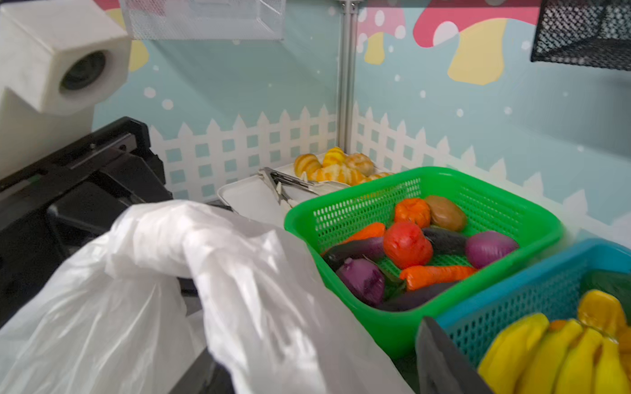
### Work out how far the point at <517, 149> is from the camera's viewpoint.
Around 482 millimetres.

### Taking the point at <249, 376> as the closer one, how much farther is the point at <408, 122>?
Around 600 millimetres.

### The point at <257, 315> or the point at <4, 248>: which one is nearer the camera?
The point at <257, 315>.

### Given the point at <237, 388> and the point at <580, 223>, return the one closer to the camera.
The point at <237, 388>.

